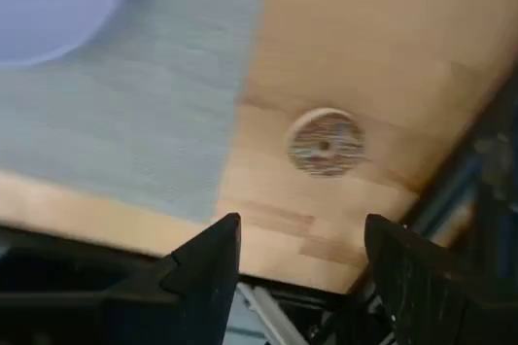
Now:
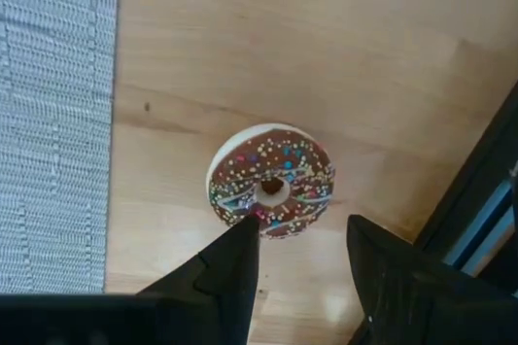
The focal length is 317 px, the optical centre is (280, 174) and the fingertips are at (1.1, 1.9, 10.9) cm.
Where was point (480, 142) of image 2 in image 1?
[464, 127]
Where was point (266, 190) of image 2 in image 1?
[322, 147]
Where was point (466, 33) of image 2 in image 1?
[456, 58]
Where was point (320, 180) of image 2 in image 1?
[356, 144]
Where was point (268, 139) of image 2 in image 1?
[327, 117]
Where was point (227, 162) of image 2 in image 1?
[299, 129]
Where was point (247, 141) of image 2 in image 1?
[315, 117]
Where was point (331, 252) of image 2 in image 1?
[361, 193]
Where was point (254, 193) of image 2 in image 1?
[314, 148]
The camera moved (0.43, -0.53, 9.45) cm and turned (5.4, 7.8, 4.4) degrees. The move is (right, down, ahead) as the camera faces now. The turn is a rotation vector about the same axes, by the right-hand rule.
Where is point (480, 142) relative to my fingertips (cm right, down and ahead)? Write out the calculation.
Match in image 1: (464, 127)
Lens distortion: small
Without the rotation = (464, 127) rotated by (-5.4, -7.8, -4.4) degrees = (406, 148)
Disparity in x = 406 − 480 = -74 px
Pixels from centre = 406 − 280 = 126 px
Depth = (focal length × move right − pixels from centre × move ahead) / disparity = (317 × 0.43 − 126 × 9.45) / (-74) = (136.31 − 1190.7) / (-74) = -1054.39 / (-74) = 14.2 cm
Right of the camera = (x − centre x) × depth / focal length = (480 − 280) × 14.2 / 317 = 9.0 cm
Down from the camera = (y − centre y) × depth / focal length = (142 − 174) × 14.2 / 317 = -1.4 cm
Offset = (right, down, depth) − fingertips = (9.0, -1.4, 14.2) − (1.1, 1.9, 10.9) = (7.9, -3.3, 3.3) cm
If I closed now, would that point be between the fingertips? no
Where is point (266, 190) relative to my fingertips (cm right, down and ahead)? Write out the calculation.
Match in image 1: (322, 147)
Lens distortion: small
Without the rotation = (322, 147) rotated by (-5.4, -7.8, -4.4) degrees = (278, 176)
Disparity in y = 176 − 190 = -14 px
Pixels from centre = 176 − 174 = 2 px
Depth = (focal length × move down − pixels from centre × move ahead) / disparity = (317 × (-0.53) − 2 × 9.45) / (-14) = (-168.01 − 18.9) / (-14) = -186.91 / (-14) = 13.4 cm
Right of the camera = (x − centre x) × depth / focal length = (266 − 280) × 13.4 / 317 = -0.6 cm
Down from the camera = (y − centre y) × depth / focal length = (190 − 174) × 13.4 / 317 = 0.7 cm
Offset = (right, down, depth) − fingertips = (-0.6, 0.7, 13.4) − (1.1, 1.9, 10.9) = (-1.7, -1.2, 2.5) cm
If I closed now, would that point be between the fingertips? no
